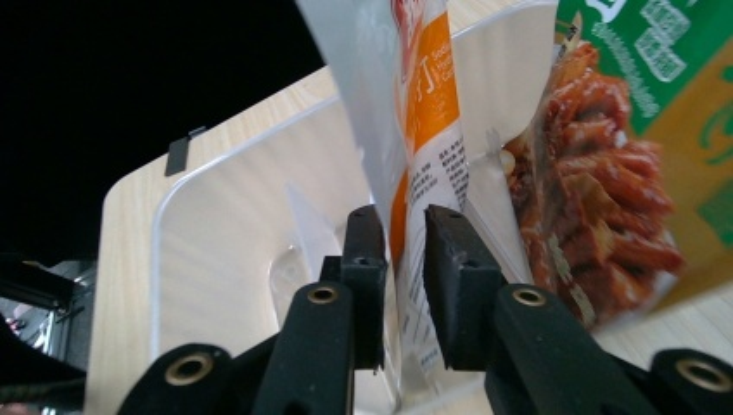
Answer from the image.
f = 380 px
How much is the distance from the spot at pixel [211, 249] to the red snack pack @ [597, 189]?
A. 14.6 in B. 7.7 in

B.

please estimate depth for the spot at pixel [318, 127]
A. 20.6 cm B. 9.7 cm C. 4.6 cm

A.

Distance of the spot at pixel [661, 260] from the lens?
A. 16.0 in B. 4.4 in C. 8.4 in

B.

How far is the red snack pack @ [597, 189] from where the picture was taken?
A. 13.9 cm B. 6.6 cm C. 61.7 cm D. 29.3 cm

A.

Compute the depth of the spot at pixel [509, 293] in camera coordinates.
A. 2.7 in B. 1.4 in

A.

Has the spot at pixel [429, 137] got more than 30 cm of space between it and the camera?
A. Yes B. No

B.

